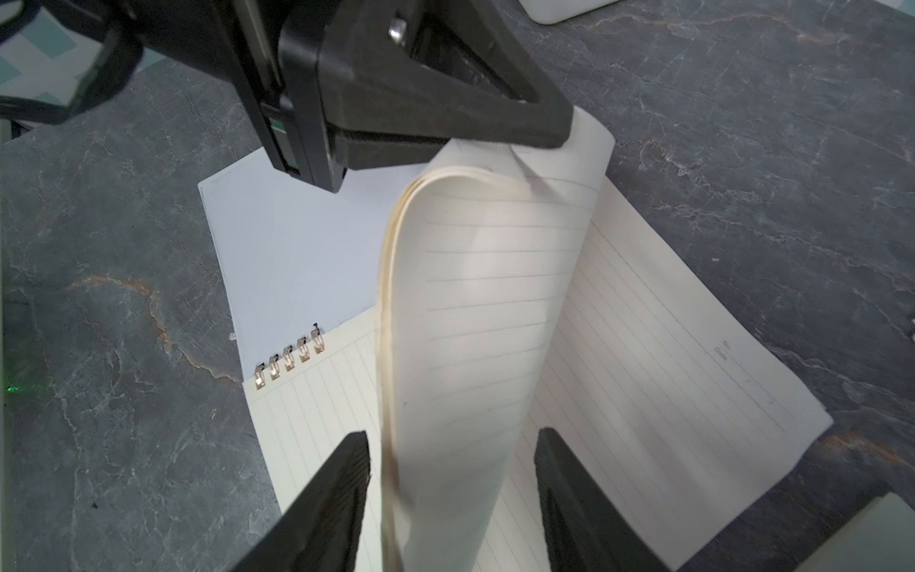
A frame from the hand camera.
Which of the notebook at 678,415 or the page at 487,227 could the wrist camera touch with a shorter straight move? the page
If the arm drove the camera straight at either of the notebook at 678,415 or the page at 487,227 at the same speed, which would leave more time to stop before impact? the notebook
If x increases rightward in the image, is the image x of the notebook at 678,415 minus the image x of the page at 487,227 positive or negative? positive
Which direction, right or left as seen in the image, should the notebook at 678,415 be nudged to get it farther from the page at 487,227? right
